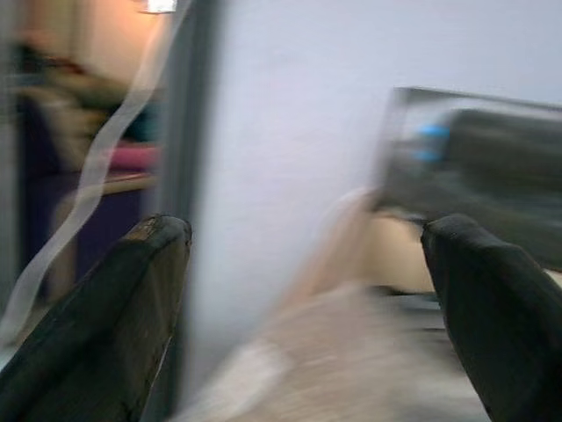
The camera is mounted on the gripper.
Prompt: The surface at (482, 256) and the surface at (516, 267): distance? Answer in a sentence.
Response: As the crow flies, the surface at (482, 256) to the surface at (516, 267) is 7 millimeters.

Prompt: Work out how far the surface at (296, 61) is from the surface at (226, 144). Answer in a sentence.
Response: The segment joining the surface at (296, 61) and the surface at (226, 144) has a length of 188 millimeters.

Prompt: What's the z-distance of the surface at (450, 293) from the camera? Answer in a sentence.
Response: The range from the camera to the surface at (450, 293) is 86 millimeters.

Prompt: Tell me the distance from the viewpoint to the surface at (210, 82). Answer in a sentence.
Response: The camera sees the surface at (210, 82) at a depth of 617 millimeters.

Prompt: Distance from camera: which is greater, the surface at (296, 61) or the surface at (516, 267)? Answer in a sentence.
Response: Between the surface at (296, 61) and the surface at (516, 267), the more distant from the lens is the surface at (296, 61).

